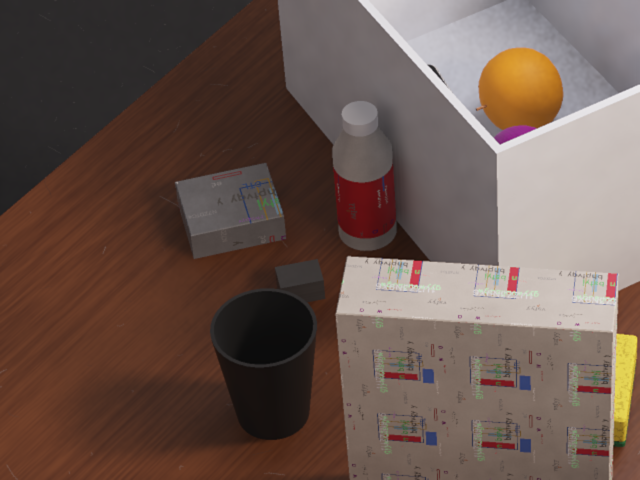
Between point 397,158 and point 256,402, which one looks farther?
point 397,158

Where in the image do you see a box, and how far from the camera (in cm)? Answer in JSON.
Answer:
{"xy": [230, 210], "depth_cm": 219.3}

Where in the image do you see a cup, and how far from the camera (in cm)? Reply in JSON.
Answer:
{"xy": [267, 341], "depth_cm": 205.3}

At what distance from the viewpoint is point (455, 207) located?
6.796 feet

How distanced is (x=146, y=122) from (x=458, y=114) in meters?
0.432

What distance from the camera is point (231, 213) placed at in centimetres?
219.0

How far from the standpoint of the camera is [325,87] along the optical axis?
7.367ft

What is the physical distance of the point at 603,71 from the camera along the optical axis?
231.8cm

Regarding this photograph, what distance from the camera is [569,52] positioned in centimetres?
235.1

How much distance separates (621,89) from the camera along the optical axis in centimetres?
229.9

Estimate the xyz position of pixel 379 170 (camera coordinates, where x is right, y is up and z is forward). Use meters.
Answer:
(0.050, 0.059, 2.127)

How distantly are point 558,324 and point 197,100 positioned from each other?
25.94 inches

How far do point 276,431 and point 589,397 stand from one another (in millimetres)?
317

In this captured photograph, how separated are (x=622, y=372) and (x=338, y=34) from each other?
1.271 ft

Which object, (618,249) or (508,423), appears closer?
(508,423)

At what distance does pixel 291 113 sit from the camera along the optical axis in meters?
2.320

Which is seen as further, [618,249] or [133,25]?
[133,25]

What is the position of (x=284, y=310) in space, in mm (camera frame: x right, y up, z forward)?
(-29, -57, 2029)

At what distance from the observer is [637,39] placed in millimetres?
2230
